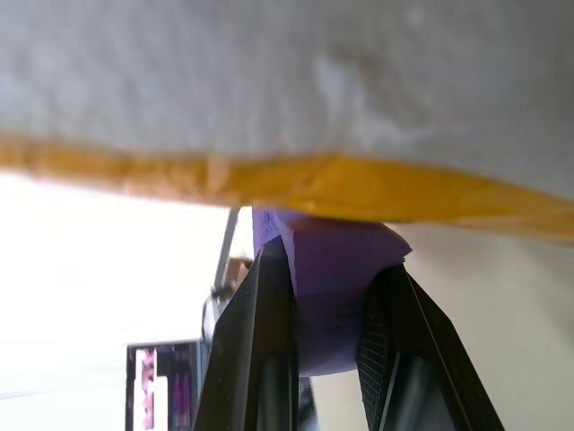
far object point [357, 362] vs point [185, 57] - point [357, 362]
viewer distance to point [304, 223] - 65 millimetres
estimated depth of point [295, 281] - 67 millimetres
viewer distance to point [110, 109] - 63 millimetres
point [44, 147] distance to camera - 64 millimetres
point [99, 39] depth value - 55 millimetres
spatial distance point [295, 281] to point [185, 57] - 43 millimetres
spatial distance point [44, 147] to point [304, 223] - 50 millimetres
